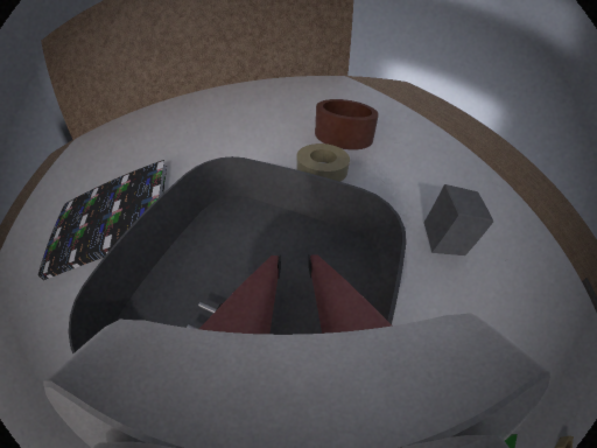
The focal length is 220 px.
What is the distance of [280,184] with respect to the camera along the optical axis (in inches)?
7.77

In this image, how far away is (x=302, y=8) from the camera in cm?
47.5

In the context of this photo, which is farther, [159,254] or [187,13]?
[187,13]

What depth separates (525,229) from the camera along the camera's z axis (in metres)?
0.20

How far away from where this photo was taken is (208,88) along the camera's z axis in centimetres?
59.7

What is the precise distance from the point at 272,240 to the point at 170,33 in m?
0.73

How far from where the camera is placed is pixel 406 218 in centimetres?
21.5

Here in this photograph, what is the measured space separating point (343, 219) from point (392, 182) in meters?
0.11

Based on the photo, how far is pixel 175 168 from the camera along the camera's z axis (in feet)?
0.91

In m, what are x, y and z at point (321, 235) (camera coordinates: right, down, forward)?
(0.020, 0.010, 0.197)

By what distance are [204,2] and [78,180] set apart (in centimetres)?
59.5

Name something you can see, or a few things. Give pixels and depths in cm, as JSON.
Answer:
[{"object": "bin", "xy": [234, 239], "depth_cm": 19.3}, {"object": "block", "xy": [456, 221], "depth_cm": 15.0}, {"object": "book", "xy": [100, 218], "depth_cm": 19.7}]

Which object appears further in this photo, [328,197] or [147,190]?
[147,190]

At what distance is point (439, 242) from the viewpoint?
6.82 inches

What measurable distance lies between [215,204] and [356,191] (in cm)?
14.4

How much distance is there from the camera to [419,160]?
11.66 inches

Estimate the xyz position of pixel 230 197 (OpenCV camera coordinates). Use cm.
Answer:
(-7.3, -2.8, 22.9)

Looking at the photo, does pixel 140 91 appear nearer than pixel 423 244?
No
